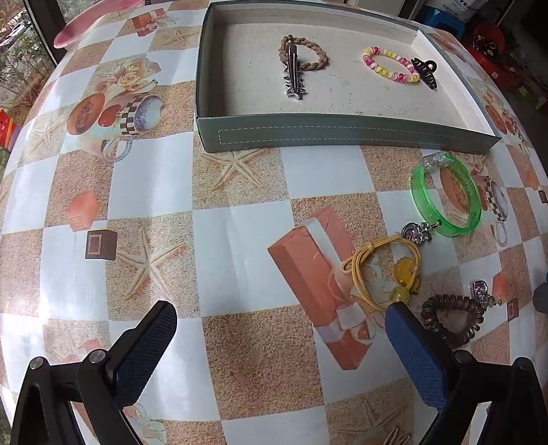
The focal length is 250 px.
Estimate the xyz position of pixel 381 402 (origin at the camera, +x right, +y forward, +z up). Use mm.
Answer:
(69, 120, -115)

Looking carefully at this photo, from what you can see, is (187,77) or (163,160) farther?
(187,77)

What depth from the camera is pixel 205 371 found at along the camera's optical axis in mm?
121

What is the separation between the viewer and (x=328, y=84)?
19.9cm

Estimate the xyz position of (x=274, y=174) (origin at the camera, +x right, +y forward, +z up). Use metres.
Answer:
(0.000, 0.167, 0.033)

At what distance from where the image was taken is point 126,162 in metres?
0.159

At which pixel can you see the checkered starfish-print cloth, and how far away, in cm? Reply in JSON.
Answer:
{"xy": [156, 180], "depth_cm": 15.7}

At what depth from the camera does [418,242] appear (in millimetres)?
155

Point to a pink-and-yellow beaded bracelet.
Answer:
(388,64)

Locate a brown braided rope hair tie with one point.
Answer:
(310,54)

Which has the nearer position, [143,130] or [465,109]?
[143,130]

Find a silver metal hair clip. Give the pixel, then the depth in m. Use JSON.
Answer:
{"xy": [293, 75], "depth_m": 0.190}

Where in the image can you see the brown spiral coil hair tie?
(452,321)

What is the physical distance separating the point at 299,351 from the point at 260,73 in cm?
22.2

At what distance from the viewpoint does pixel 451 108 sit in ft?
0.714

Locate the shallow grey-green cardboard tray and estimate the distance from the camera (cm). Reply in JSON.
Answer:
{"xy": [343, 132], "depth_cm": 16.3}

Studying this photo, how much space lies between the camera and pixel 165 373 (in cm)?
11.8

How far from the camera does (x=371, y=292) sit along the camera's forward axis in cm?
14.5

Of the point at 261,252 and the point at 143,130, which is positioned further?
the point at 143,130

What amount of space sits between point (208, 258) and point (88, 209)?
9.8cm

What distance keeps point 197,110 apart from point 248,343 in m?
0.140

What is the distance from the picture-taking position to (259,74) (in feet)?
0.649

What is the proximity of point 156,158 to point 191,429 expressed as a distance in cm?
18.2
